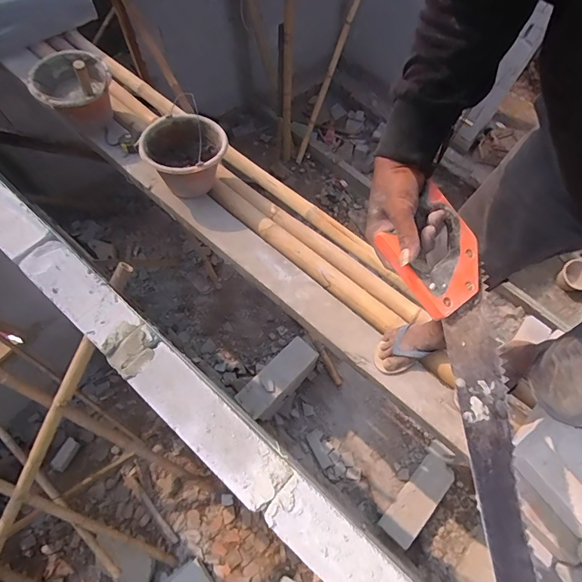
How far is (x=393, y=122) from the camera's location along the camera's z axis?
43.9 centimetres

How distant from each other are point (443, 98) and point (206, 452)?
53.0 centimetres

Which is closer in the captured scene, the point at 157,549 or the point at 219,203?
the point at 219,203

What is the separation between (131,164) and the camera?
1.310 metres

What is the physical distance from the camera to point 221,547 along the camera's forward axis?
2426mm

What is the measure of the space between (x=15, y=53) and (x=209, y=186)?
91.9cm

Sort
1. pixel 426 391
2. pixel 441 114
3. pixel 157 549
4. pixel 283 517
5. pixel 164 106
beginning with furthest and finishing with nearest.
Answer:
pixel 157 549
pixel 164 106
pixel 426 391
pixel 283 517
pixel 441 114

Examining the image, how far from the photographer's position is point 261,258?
1.217 meters

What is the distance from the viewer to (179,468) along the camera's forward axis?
2338 mm

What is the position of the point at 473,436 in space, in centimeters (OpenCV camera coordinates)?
(18.7, 14.9, 40.8)

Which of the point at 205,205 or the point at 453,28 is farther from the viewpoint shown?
the point at 205,205

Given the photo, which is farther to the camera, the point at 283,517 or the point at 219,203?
the point at 219,203

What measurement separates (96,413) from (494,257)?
2.551m

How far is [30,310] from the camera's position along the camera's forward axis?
193.8cm

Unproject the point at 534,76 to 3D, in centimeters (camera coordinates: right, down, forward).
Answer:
(35.4, -31.2, 56.7)

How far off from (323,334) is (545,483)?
60.2cm

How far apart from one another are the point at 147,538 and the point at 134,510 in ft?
0.571

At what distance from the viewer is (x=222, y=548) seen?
2.423 m

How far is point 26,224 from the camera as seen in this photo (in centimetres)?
65.8

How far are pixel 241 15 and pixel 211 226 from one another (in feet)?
6.172

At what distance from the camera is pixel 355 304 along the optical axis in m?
1.189

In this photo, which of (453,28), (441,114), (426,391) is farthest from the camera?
(426,391)

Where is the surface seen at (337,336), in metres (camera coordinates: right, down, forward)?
(0.134, 0.129, 1.131)
